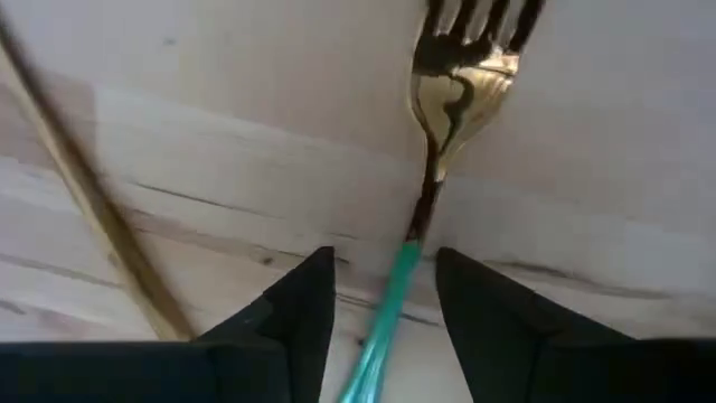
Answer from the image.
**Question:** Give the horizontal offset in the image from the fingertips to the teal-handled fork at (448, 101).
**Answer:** 1.3 centimeters right

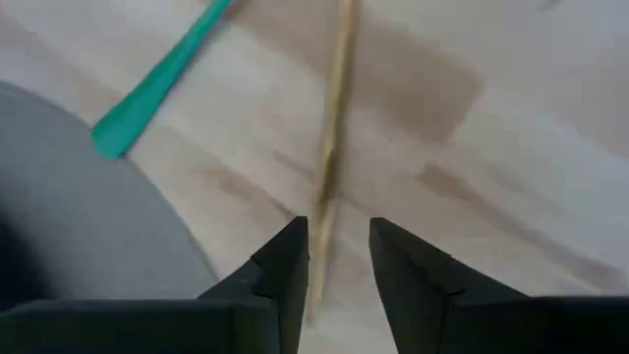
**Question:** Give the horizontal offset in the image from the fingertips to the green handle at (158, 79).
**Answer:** 8.6 centimeters left

